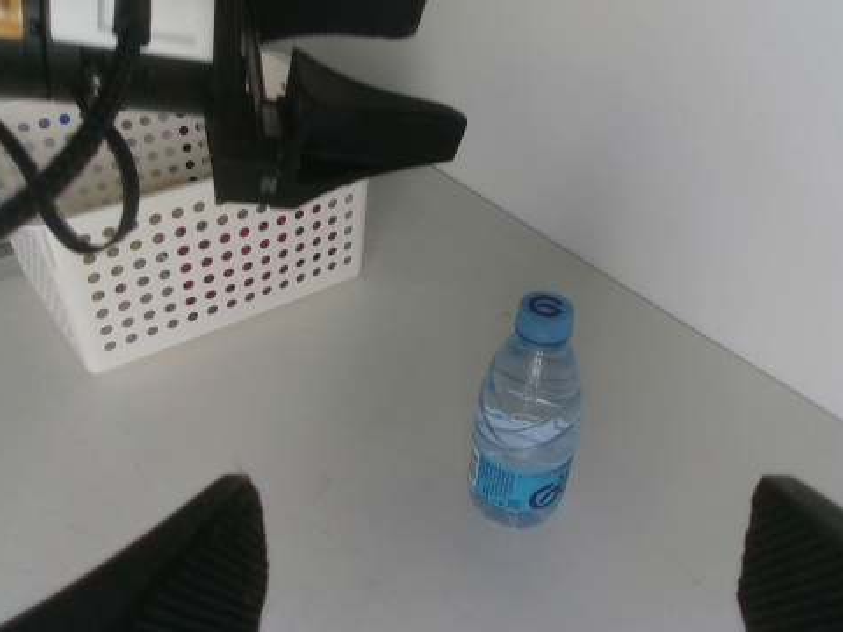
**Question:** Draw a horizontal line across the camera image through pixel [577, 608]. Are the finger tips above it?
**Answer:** Yes.

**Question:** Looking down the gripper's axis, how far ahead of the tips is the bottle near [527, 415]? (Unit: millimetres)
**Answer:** Approx. 309 mm.

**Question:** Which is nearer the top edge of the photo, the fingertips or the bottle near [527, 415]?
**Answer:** The bottle near [527, 415] is nearer the top of the photo than the fingertips.

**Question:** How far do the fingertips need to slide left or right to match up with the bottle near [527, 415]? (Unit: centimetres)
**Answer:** 2.9 cm right, more or less.

